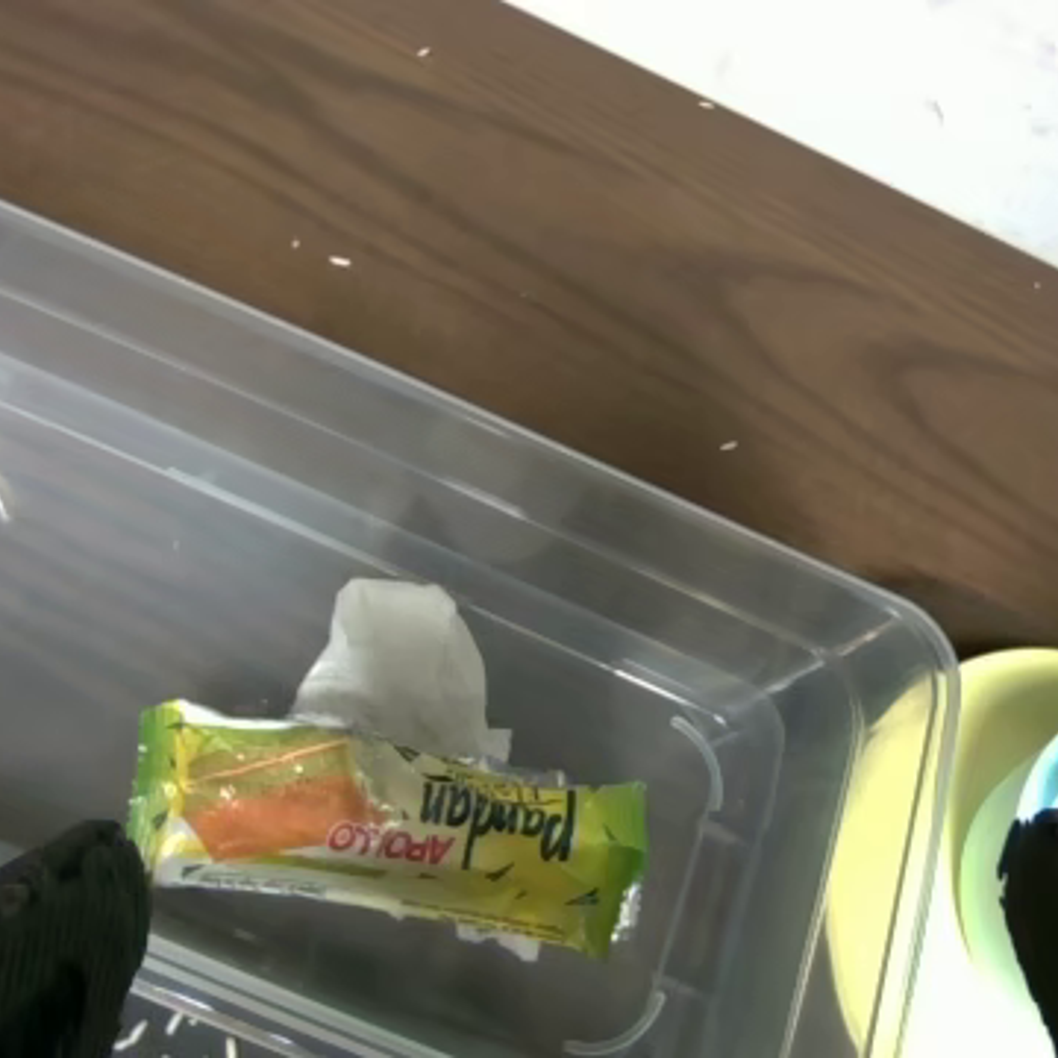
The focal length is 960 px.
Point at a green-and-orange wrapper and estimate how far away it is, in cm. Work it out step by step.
Pixel: (283, 806)
Edges: (137, 786), (641, 871)
Span in the image = sqrt((641 - 137)^2 + (871 - 786)^2) = 511 px
Actual span: about 13.0 cm
Distance from the camera = focal length * actual span / span in the image = 960 * 13.0 / 511 = 24.4 cm
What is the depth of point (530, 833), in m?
0.24
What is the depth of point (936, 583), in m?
0.36
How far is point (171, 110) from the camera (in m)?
0.37
